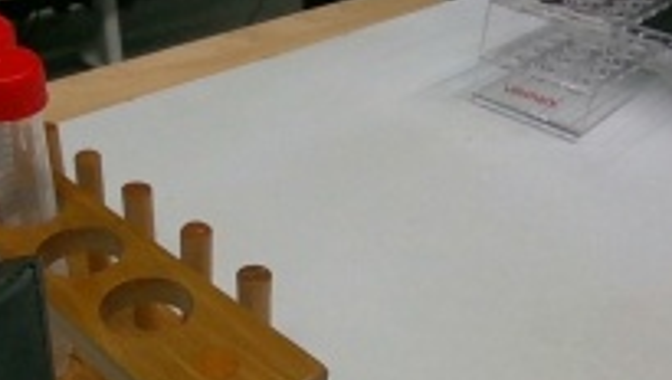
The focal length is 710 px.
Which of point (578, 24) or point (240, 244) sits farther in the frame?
point (578, 24)

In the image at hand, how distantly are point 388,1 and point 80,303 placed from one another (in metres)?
0.606

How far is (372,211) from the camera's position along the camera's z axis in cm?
37.3

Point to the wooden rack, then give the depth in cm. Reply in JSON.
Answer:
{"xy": [162, 358], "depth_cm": 15.9}

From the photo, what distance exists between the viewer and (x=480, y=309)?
31.3 cm

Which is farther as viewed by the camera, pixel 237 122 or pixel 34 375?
pixel 237 122

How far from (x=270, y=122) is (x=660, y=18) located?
307mm

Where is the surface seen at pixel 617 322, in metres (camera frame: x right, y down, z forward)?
(0.124, 0.059, 0.311)

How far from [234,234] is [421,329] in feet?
0.344

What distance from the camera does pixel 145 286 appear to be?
0.183 meters

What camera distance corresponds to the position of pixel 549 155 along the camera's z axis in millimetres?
438

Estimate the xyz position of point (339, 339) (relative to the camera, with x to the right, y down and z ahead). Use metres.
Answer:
(0.001, 0.062, 0.290)

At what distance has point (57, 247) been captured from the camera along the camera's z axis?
0.646 ft

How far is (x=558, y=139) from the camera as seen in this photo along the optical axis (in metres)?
0.459

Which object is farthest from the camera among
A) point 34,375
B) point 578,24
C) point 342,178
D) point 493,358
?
point 578,24

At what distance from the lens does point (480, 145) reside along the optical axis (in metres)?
0.443

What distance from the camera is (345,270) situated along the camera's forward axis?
33.0cm

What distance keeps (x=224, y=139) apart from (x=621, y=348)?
246 mm
